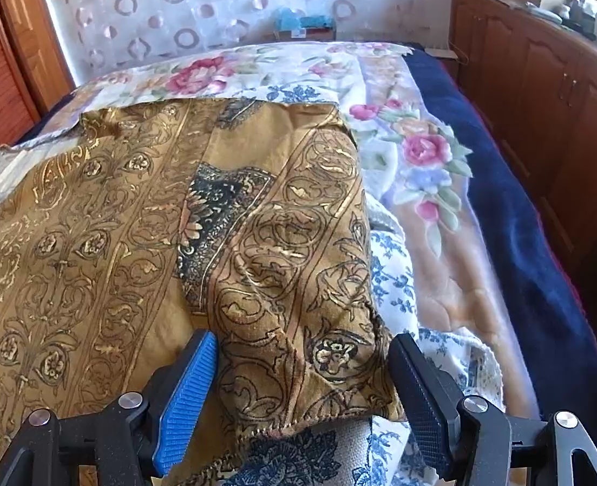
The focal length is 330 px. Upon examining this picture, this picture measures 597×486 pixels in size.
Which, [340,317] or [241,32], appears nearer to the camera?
[340,317]

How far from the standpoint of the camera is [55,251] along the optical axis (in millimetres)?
154

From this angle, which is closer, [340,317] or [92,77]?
[340,317]

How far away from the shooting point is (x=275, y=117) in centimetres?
21.4

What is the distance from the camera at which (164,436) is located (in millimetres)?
62

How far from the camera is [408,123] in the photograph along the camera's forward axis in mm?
693

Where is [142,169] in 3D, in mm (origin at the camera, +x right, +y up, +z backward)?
(-99, 46, -191)

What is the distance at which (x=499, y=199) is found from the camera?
0.510 meters

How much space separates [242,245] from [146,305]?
48 millimetres

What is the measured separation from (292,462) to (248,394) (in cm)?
2.9

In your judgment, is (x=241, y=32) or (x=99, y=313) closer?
(x=99, y=313)

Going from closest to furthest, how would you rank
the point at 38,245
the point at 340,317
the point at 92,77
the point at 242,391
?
the point at 242,391 < the point at 340,317 < the point at 38,245 < the point at 92,77

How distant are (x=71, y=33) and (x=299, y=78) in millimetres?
1799

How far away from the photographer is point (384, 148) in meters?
0.636

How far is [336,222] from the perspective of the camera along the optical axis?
5.94 inches

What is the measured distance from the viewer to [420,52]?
1.044m

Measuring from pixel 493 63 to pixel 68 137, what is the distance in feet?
5.340

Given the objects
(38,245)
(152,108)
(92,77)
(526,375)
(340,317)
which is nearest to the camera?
(340,317)

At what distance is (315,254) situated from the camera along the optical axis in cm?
13.8

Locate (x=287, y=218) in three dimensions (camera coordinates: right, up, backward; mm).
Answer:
(-5, 11, -150)

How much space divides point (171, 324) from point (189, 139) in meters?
0.139

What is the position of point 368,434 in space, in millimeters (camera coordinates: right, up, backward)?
(24, -66, -100)

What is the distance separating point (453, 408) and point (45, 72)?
93.98 inches
